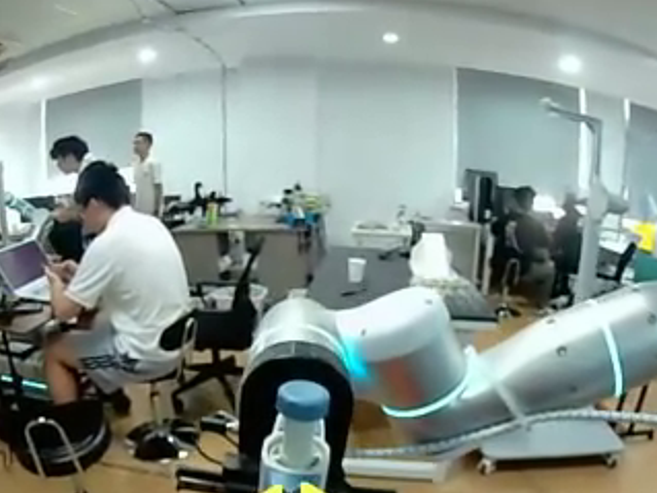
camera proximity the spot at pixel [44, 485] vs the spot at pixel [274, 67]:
the spot at pixel [44, 485]
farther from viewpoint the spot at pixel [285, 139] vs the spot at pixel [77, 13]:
the spot at pixel [285, 139]
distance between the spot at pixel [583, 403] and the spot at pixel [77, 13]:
3.81m
